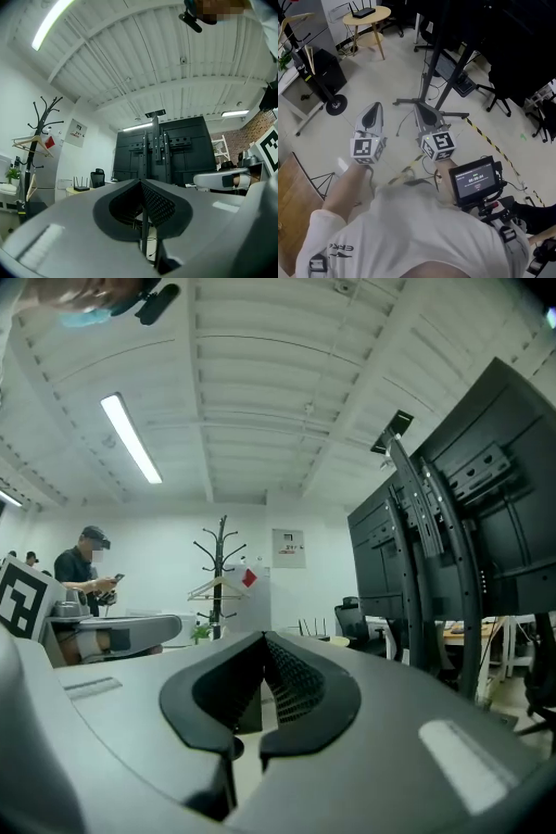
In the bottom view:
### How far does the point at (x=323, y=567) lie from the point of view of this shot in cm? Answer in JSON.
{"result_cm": 236}

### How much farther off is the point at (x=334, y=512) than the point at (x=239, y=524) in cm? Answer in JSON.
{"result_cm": 38}

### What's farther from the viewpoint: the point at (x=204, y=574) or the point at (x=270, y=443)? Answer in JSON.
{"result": "point at (x=204, y=574)"}

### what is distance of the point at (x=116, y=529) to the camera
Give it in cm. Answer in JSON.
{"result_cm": 197}

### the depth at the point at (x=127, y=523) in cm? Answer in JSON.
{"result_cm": 205}

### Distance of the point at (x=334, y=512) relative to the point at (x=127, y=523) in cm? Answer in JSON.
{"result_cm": 358}

